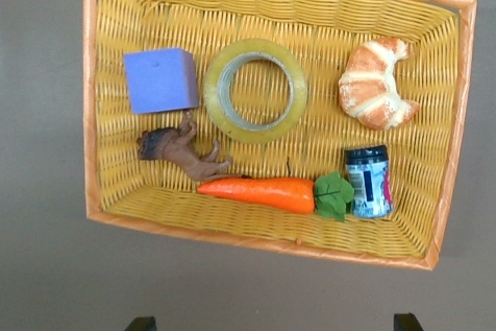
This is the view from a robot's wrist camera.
Question: Which is more likely to get stuck when fed through a small hole, the tape or the tray located at (145, 0)?
a) the tape b) the tray
Answer: b

Question: Placing ten identical items end to end, which would make the longer row: ten of the tape or the tray located at (145, 0)?
a) the tray b) the tape
Answer: a

Question: Does a push to the left in the image carry the croissant toward or away from the tape?
a) away from b) toward
Answer: b

Question: If the photo were rotated 90 degrees clockwise, would the croissant appear above or below the tape?
a) above b) below
Answer: b

